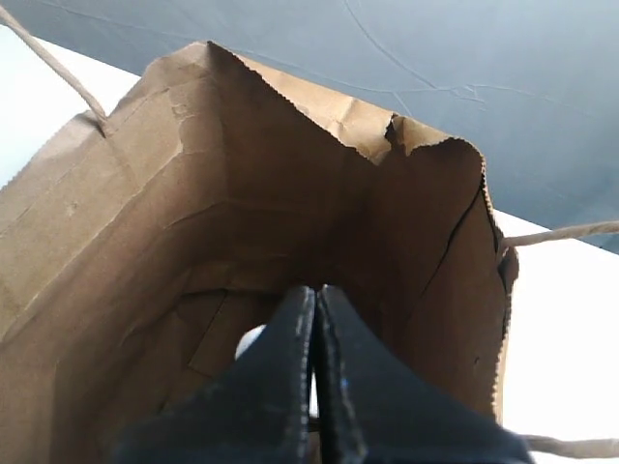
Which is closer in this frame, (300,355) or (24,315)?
(300,355)

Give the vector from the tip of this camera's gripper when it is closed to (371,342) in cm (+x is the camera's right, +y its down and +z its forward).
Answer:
(1.0, -1.0, -3.2)

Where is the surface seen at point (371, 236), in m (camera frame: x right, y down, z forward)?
(0.044, 0.017, 0.330)

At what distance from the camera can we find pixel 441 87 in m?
0.762

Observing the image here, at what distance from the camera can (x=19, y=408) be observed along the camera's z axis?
228mm

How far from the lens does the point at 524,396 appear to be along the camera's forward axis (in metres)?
0.440

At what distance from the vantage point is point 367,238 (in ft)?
1.105

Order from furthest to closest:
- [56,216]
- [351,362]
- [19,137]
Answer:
[19,137] > [56,216] > [351,362]

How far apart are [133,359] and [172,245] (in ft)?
0.316

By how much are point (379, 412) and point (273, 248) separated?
0.318 metres

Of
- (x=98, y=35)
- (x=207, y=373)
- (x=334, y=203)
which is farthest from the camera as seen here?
(x=98, y=35)

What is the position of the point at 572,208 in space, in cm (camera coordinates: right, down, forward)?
(47.2, -0.6, 86.2)

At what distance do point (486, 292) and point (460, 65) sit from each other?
61.2 cm

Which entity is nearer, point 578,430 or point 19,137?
point 578,430

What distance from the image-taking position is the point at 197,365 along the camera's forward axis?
391mm

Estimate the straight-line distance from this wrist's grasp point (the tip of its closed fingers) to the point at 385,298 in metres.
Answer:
0.250

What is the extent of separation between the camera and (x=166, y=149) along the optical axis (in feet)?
0.839

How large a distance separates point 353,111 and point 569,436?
1.217 ft

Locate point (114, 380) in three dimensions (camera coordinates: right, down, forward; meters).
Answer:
(-0.135, 0.117, 0.334)

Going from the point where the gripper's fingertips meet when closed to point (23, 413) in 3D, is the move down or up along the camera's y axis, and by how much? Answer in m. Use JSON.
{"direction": "down", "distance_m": 0.064}

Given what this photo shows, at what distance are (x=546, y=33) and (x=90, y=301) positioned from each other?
2.127 ft

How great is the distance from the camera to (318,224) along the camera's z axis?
344 millimetres

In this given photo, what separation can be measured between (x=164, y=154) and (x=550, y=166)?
0.739 meters

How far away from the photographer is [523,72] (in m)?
0.699

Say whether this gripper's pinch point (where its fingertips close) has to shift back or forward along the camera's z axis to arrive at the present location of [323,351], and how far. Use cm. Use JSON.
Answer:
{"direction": "back", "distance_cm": 2.7}

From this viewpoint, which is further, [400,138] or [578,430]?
[578,430]

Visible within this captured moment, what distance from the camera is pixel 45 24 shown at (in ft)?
2.903
